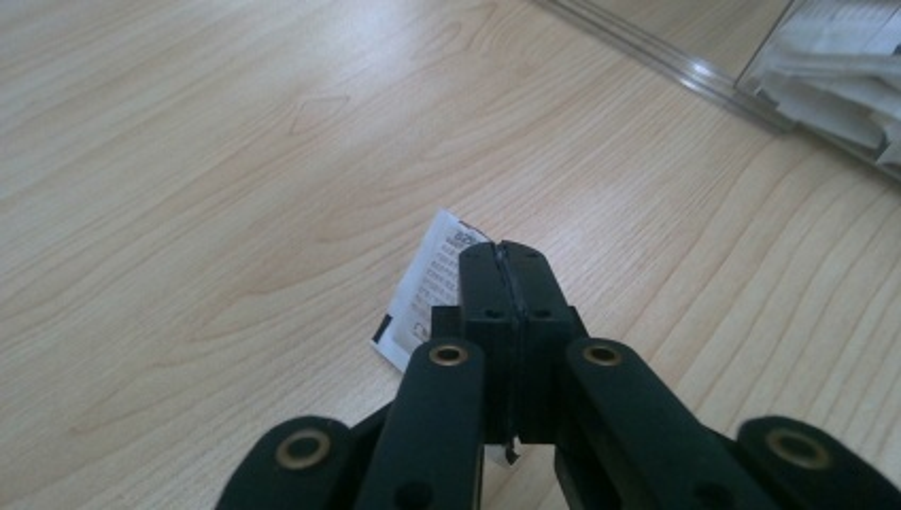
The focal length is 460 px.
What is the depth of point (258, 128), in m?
0.20
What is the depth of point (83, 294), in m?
0.16
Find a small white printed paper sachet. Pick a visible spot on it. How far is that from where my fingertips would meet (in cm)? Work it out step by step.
Where the fingertips would meet: pixel (492, 281), depth ≈ 11.2 cm
Small white printed paper sachet: pixel (434, 279), depth ≈ 13.7 cm
Ahead = object depth - fingertip depth = 13.7 - 11.2 = 2.5 cm
Right of the fingertips ≈ -1.5 cm
Down from the fingertips ≈ 0.1 cm
Distance = √(ahead² + right² + down²) = √(2.5² + (-1.5)² + 0.1²) = 2.9 cm
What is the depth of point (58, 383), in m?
0.14
